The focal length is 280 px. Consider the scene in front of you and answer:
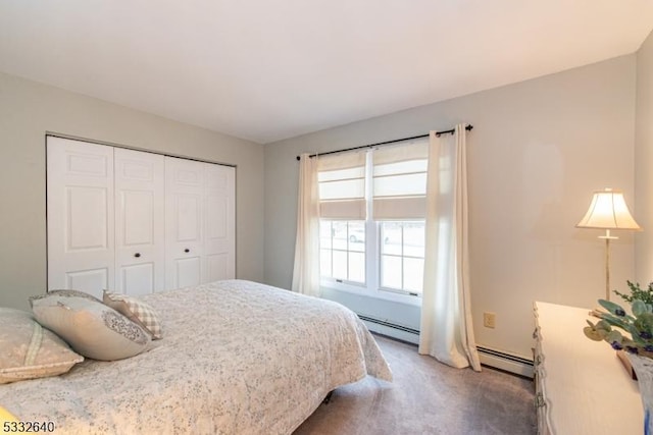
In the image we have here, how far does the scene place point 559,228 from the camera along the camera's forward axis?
6.79 feet

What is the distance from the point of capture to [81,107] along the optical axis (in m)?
2.44

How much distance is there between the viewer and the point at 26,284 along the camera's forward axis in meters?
2.19

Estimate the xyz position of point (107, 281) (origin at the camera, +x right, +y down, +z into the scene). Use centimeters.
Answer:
(-205, 60, 263)

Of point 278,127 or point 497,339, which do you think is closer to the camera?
point 497,339

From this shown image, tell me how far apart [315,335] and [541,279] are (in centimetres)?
179

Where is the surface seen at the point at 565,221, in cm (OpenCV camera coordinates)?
(174, 3, 205)

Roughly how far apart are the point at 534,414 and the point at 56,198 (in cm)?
387

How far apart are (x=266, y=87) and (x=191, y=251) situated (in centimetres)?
206

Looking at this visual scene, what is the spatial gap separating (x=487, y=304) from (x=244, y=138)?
3338mm

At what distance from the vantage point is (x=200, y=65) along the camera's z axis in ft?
6.47

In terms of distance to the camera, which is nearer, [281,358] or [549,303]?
[281,358]

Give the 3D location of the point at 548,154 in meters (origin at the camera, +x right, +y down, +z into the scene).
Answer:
(1.66, -0.47, 2.11)

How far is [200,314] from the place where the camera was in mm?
1827

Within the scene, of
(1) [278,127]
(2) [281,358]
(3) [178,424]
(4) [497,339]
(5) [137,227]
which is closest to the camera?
(3) [178,424]

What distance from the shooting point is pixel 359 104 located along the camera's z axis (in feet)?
8.71

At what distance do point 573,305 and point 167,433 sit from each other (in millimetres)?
2543

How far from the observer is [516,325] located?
2.25 meters

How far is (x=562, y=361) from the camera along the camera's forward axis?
1133 millimetres

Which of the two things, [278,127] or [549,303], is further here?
[278,127]

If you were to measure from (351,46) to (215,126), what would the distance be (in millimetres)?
2121

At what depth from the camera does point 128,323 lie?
130 centimetres

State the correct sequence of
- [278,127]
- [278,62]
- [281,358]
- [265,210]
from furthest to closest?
[265,210] → [278,127] → [278,62] → [281,358]
